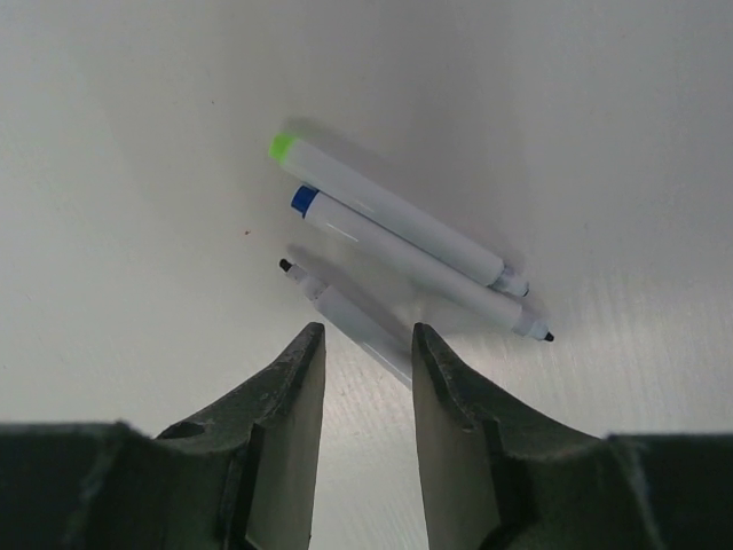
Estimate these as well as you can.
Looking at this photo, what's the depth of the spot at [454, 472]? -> About 0.066m.
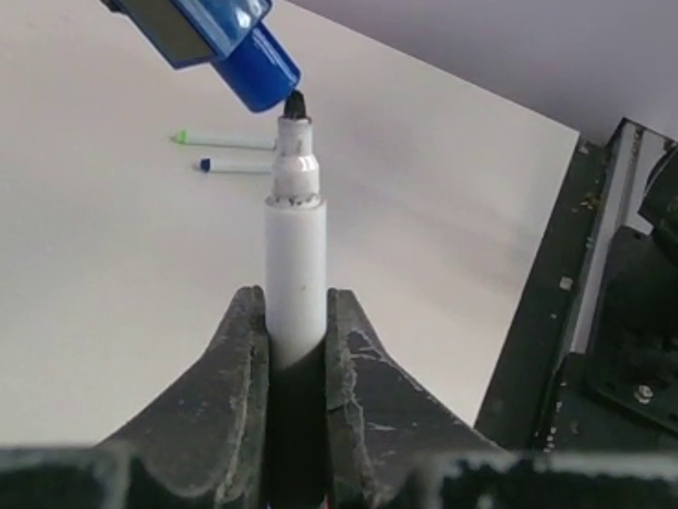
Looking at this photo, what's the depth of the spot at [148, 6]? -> About 0.094m.
